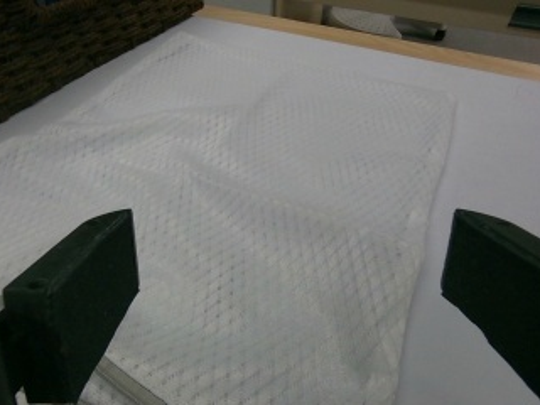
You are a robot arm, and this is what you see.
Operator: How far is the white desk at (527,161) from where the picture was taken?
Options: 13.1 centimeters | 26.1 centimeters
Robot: 26.1 centimeters
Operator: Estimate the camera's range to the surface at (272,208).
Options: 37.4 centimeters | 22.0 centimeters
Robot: 22.0 centimeters
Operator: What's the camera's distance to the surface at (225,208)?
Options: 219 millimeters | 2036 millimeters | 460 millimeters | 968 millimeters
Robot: 219 millimeters
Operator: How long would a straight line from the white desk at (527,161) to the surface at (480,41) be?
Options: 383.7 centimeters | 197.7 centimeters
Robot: 197.7 centimeters
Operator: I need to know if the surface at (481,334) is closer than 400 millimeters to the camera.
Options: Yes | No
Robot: Yes
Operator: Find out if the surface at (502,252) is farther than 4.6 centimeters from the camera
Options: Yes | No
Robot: Yes
